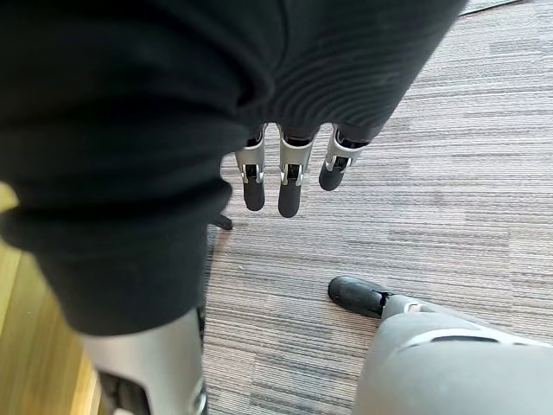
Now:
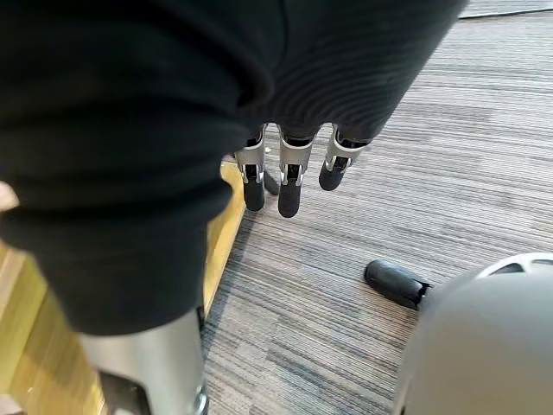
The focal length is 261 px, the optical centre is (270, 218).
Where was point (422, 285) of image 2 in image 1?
[382, 295]
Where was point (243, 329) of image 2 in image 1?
[221, 378]
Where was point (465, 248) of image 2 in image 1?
[412, 250]
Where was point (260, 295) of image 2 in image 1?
[232, 336]
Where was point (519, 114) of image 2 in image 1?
[433, 118]
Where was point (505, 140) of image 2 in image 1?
[426, 144]
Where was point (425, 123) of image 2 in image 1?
hidden
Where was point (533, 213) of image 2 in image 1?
[464, 206]
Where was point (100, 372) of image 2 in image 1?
on the gripper
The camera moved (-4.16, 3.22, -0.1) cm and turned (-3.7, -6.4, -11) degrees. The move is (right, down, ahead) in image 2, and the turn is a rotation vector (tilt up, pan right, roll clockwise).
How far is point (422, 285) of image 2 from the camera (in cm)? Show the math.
Match in image 1: (382, 295)
Lens distortion: small
With the camera's turn undone = (382, 295) rotated by (3.7, 6.4, 11) degrees = (399, 304)
Shift in x = 399 - 422 = -23 px
Pixels from centre = 399 - 270 = 129 px
Depth = (focal length * move right - pixels from centre * move ahead) / shift = (261 * (-4.16) - 129 * (-0.1)) / (-23) = (-1085.76 - (-12.9)) / (-23) = -1072.86 / (-23) = 46.6 cm
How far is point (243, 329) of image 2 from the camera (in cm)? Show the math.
Match in image 1: (221, 378)
Lens distortion: small
With the camera's turn undone = (221, 378) rotated by (3.7, 6.4, 11) degrees = (225, 344)
Shift in x = 225 - 243 = -18 px
Pixels from centre = 225 - 270 = -45 px
Depth = (focal length * move right - pixels from centre * move ahead) / shift = (261 * (-4.16) - (-45) * (-0.1)) / (-18) = (-1085.76 - 4.5) / (-18) = -1090.26 / (-18) = 60.6 cm
